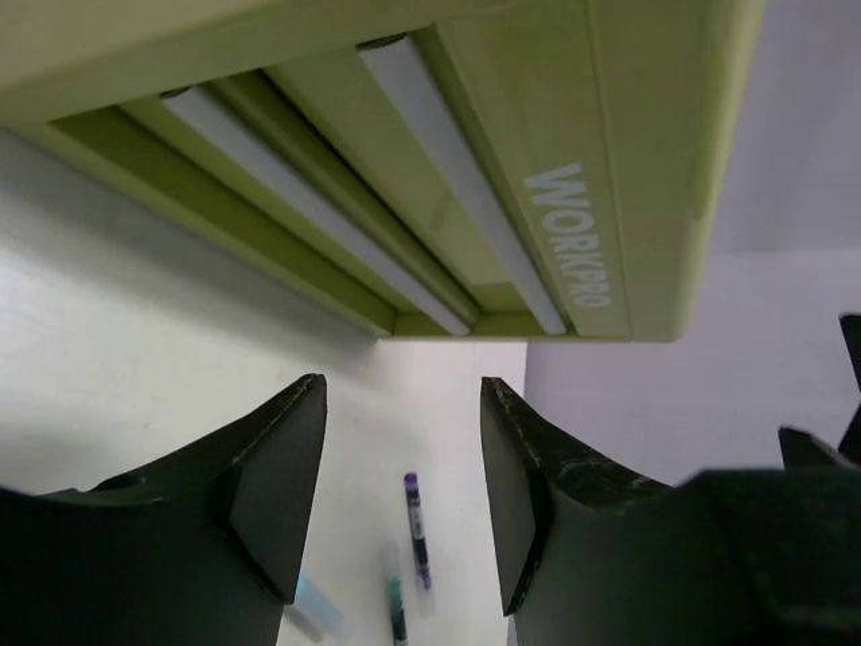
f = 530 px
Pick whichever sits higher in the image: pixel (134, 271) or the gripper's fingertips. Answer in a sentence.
Pixel (134, 271) is higher in the image.
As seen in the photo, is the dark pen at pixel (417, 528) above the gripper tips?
No.
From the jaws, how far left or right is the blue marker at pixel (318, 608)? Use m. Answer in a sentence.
With respect to the gripper tips, the lateral displacement of the blue marker at pixel (318, 608) is 0.057 m to the left.
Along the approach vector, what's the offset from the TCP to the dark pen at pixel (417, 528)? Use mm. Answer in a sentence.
The forward offset of the dark pen at pixel (417, 528) from the gripper's fingertips along the gripper's axis is 70 mm.
